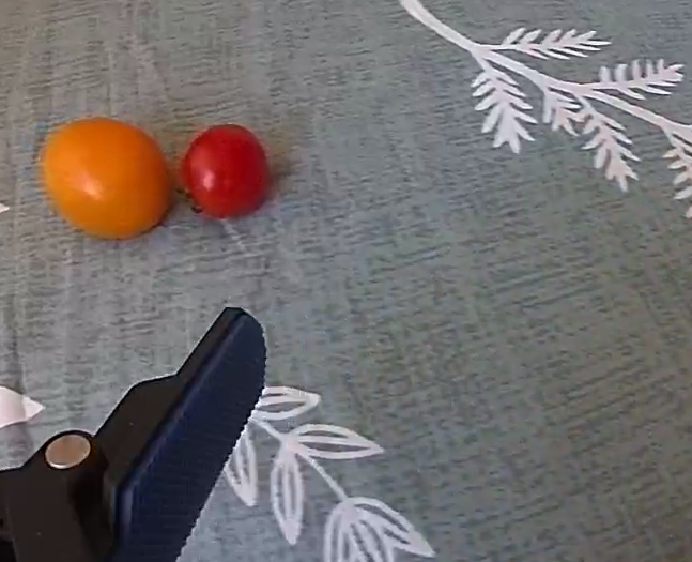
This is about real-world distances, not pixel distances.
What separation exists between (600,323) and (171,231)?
0.451ft

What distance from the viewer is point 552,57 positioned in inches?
9.69

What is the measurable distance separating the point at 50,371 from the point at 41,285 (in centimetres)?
3.2

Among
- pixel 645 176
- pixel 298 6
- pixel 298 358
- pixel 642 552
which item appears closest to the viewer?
pixel 642 552

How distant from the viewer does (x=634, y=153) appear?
0.22 metres

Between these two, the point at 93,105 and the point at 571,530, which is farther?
the point at 93,105

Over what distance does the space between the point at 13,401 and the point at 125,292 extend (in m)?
0.05

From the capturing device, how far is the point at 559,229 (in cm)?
20.4

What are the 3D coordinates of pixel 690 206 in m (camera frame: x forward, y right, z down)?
(0.203, 0.118, -0.023)

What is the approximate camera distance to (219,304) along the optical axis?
0.20 meters

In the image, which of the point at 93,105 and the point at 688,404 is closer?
the point at 688,404

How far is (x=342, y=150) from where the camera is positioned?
0.23 meters

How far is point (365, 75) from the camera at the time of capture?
0.25 metres

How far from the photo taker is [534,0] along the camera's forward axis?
267 millimetres

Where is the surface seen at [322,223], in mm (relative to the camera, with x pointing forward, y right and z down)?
(212, -8, -18)

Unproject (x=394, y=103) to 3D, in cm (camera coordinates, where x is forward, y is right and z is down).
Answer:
(23.8, 1.7, -6.6)

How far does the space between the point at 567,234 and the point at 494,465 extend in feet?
0.26

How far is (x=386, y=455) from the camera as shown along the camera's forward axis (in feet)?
0.56

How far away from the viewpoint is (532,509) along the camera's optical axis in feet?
0.52

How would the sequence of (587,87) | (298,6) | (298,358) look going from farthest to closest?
(298,6)
(587,87)
(298,358)

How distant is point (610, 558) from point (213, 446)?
0.11 meters

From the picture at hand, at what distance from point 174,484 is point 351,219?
0.14 metres

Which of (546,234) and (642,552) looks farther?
(546,234)
